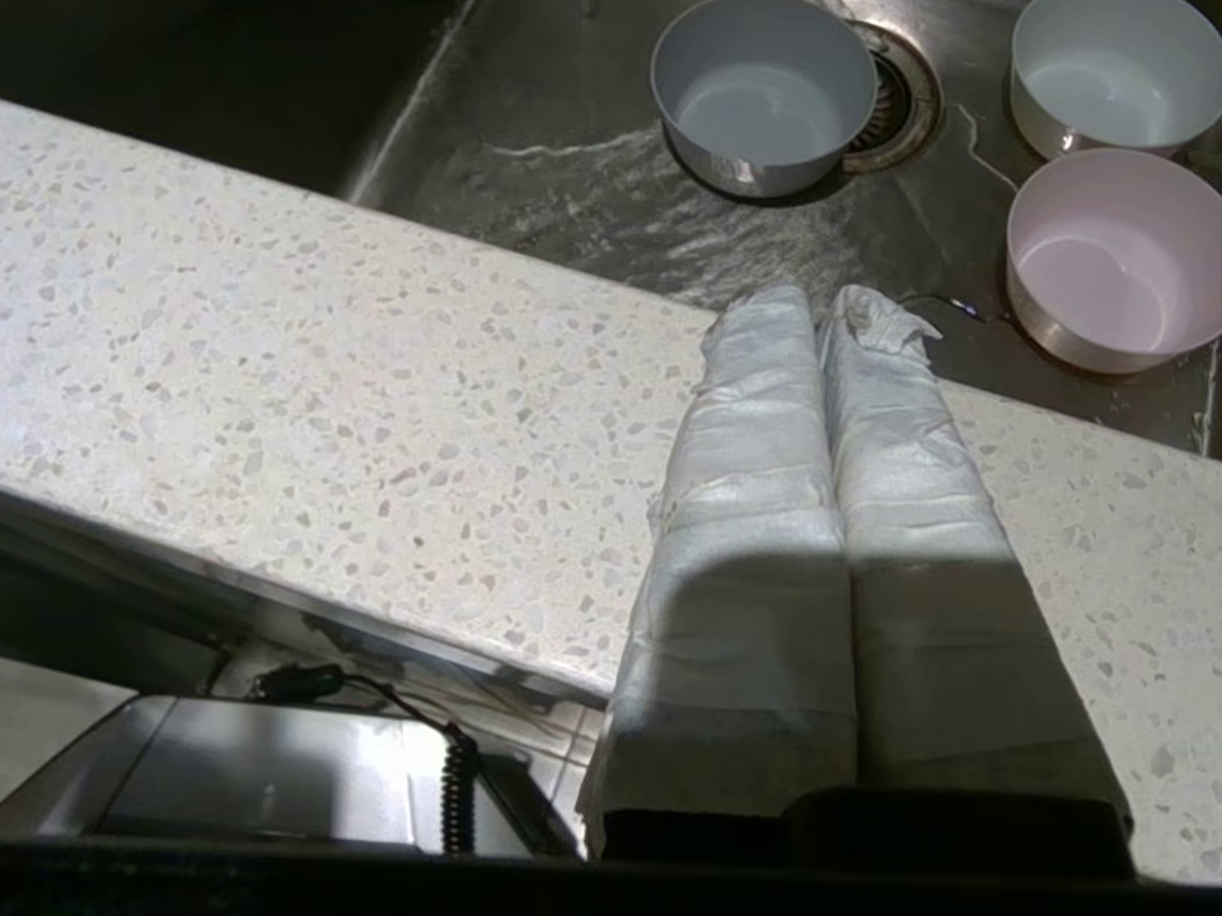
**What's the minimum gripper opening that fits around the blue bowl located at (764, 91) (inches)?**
4.7

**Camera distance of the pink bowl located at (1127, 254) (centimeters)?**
50.8

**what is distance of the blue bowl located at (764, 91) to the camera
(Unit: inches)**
21.7

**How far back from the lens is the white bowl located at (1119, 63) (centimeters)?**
56.5

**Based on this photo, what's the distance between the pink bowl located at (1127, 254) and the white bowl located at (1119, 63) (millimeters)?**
135

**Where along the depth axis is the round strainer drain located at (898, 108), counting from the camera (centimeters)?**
56.3

